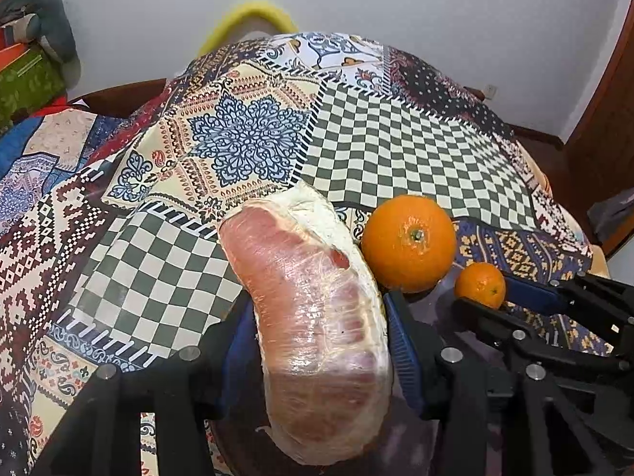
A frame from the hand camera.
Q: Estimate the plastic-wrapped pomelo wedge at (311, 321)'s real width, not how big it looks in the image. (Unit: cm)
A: Around 4.8 centimeters, I'd say.
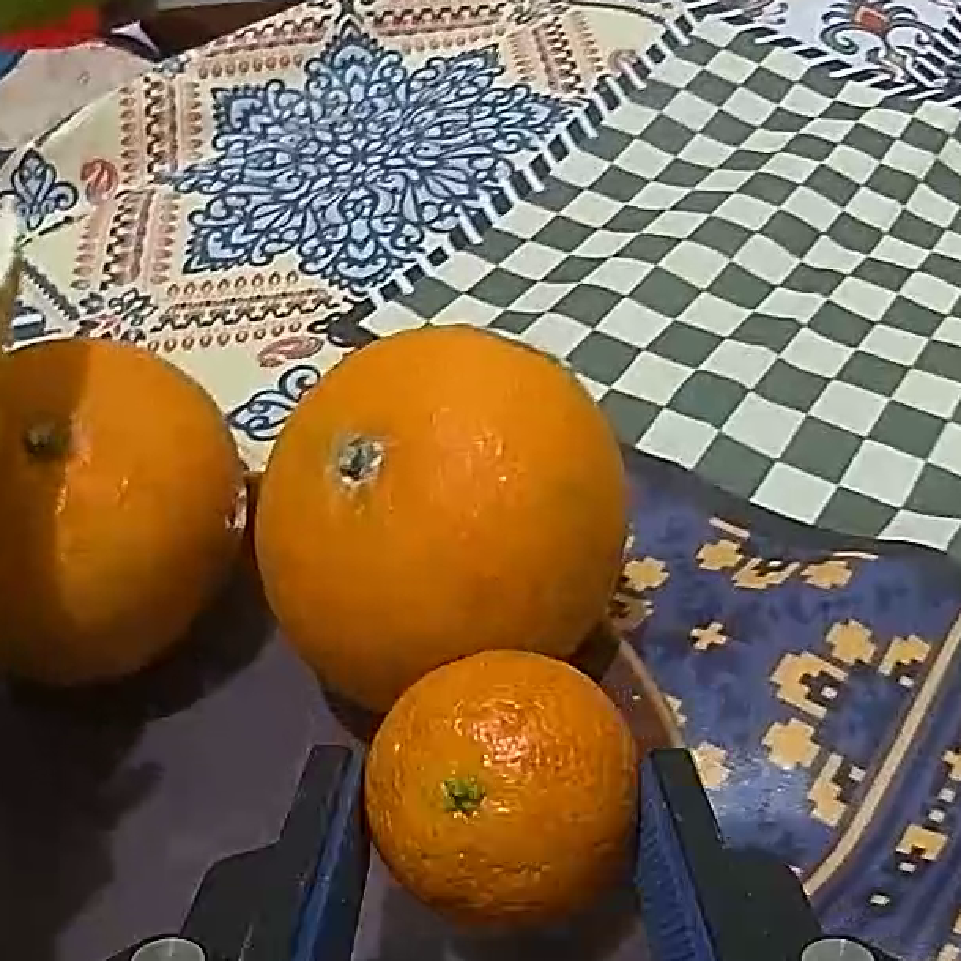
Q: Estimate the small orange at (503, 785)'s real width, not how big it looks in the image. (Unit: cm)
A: Around 3.2 centimeters, I'd say.
